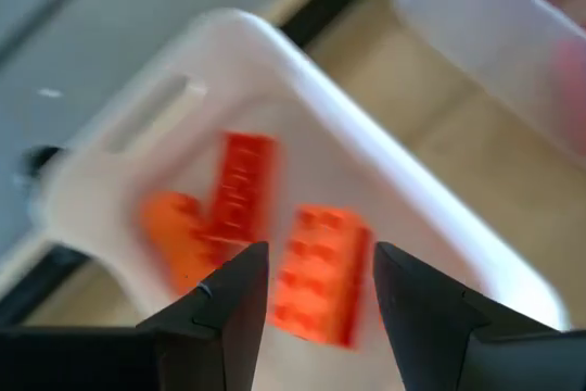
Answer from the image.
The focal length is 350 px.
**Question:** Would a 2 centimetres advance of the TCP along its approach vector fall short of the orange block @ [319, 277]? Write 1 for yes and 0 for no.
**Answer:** 1

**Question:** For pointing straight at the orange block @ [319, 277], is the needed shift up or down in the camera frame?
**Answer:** Down, toward the orange block @ [319, 277].

